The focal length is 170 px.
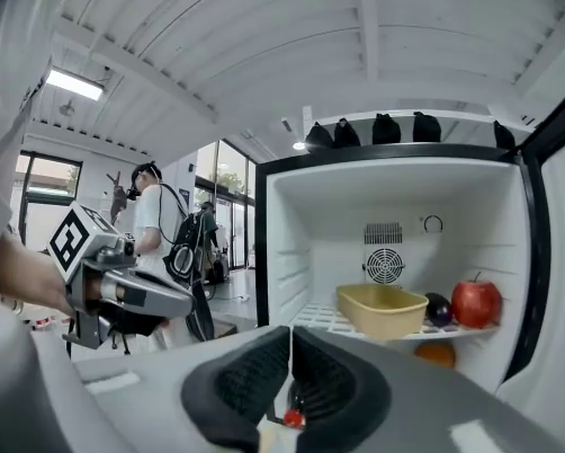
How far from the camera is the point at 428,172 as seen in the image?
18.2 centimetres

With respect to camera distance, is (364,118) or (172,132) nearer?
(364,118)

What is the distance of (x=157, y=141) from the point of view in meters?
2.21

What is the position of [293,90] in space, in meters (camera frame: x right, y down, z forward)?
(0.101, -1.513, 1.632)

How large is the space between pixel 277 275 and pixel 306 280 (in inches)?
5.91

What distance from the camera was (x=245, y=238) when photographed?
20.202 ft

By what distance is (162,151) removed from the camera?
248.1cm

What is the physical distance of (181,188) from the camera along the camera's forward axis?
11.507ft

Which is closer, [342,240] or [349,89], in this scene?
[342,240]

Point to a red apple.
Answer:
(476, 302)

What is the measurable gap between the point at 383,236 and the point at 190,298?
0.39m

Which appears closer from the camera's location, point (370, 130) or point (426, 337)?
point (426, 337)

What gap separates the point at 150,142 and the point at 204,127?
1.04 m

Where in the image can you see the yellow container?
[383,307]

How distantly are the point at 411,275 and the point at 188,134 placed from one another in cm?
287.0

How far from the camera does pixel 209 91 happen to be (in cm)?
163.1

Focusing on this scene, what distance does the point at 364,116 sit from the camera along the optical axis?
837 mm

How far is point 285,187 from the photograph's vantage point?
26.2 centimetres

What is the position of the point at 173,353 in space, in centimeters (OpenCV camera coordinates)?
(-4.7, 5.2, 5.4)
